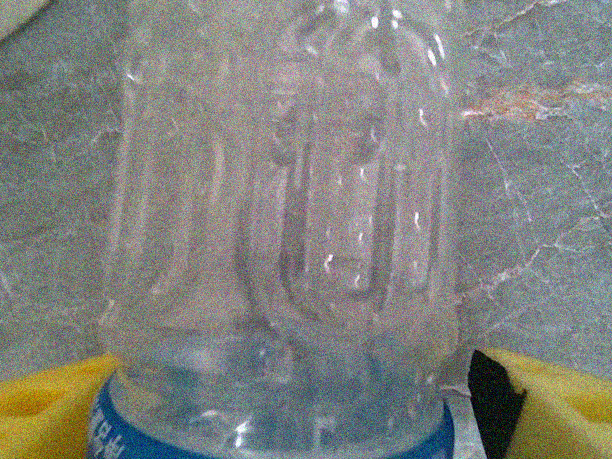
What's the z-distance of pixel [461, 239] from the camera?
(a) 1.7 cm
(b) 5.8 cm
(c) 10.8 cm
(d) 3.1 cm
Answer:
c
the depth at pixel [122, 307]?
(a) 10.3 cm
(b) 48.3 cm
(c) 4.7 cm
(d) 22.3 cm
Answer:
a
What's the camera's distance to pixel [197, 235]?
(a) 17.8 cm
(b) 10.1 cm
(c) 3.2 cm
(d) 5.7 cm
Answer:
b
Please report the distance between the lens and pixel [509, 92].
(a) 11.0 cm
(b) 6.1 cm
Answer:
a
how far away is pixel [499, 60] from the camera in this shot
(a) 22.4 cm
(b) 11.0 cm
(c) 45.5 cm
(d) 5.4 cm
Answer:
b
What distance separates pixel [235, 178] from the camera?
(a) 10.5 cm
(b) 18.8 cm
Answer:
a
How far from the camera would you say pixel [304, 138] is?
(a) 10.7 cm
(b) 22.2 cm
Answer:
a
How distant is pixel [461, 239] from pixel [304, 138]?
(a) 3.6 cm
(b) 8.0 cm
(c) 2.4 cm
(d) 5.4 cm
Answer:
d
